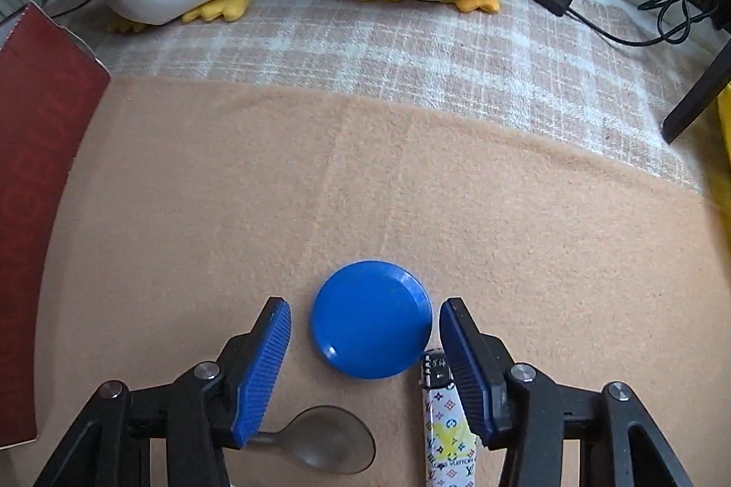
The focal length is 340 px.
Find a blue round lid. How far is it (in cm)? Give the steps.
Location: (372, 316)
Opposite edges: (313, 305), (429, 334)
Apparent span = sqrt((429 - 313)^2 + (334 - 305)^2) = 120 px
Actual span: about 4.8 cm
Distance from the camera = focal length * actual span / apparent span = 340 * 4.8 / 120 = 13.6 cm
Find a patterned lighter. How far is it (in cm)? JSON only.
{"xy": [450, 443], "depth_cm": 11.8}
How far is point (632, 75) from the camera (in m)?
0.165
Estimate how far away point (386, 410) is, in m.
0.133
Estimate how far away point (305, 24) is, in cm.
18.8
